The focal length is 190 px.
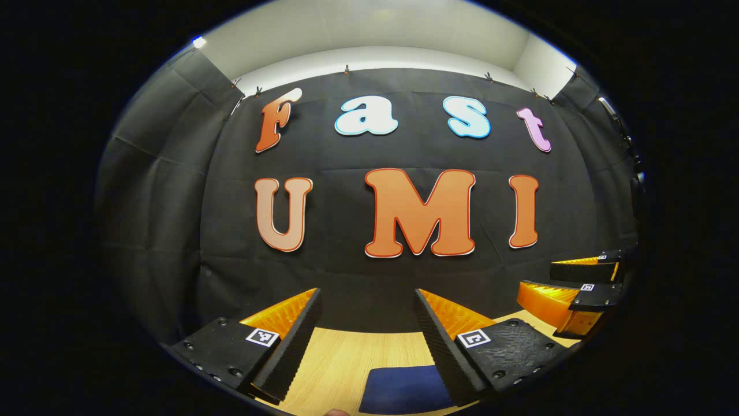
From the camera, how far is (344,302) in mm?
590

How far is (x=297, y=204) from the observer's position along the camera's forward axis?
0.621 m

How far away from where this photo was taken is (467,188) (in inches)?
20.08

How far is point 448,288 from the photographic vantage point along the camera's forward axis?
0.515 meters

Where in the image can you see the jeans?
[403,390]

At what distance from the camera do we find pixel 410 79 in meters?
0.591

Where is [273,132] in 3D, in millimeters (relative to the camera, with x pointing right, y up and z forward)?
(-417, 402, 665)

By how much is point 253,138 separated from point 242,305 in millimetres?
871

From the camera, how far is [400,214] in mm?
556

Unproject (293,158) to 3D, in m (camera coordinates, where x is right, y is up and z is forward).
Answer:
(-0.288, 0.239, 0.644)

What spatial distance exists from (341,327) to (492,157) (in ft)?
2.961

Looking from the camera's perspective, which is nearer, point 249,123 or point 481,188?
point 481,188

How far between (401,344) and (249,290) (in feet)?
2.129

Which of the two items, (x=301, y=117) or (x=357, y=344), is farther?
(x=301, y=117)

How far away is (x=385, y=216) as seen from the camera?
568 mm

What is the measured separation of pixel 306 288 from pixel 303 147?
23.87 inches

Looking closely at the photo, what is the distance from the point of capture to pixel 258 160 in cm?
65.5
